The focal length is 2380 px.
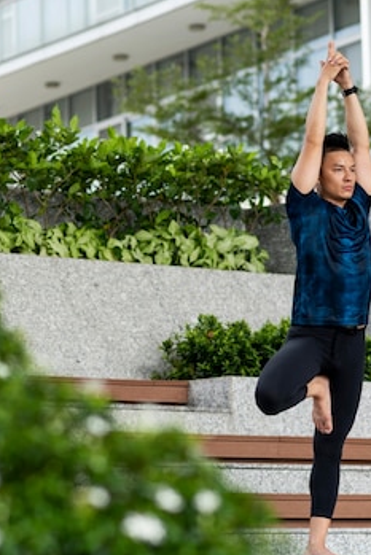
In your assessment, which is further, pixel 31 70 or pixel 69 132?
pixel 31 70

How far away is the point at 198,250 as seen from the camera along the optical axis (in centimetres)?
1515

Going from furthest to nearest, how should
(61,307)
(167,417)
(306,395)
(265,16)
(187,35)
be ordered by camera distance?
(187,35) → (265,16) → (61,307) → (167,417) → (306,395)

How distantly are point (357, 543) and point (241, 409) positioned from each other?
1.86 meters

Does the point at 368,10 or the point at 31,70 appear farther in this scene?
the point at 31,70

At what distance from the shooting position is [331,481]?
384 inches

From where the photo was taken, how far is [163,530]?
3934 millimetres

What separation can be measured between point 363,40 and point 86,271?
22.8 m

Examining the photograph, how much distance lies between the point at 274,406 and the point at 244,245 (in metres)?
5.90

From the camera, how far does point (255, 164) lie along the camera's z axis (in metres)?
16.1

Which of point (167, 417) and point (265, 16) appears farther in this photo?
point (265, 16)

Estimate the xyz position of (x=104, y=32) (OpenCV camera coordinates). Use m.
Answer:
(-1.44, -4.35, 42.15)

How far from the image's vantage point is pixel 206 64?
33308 mm

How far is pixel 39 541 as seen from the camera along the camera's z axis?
3.76 m

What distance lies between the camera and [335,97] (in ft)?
104

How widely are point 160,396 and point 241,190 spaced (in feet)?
11.2

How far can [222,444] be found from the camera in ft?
38.1

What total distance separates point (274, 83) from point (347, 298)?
2252cm

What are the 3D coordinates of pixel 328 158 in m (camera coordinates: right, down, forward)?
(0.59, -0.49, 9.86)

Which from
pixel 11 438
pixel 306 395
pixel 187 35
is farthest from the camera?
pixel 187 35

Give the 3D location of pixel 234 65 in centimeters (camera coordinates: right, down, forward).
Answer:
(68, -292, 3275)

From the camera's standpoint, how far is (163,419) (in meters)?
11.5

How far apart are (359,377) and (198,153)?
5.94 m
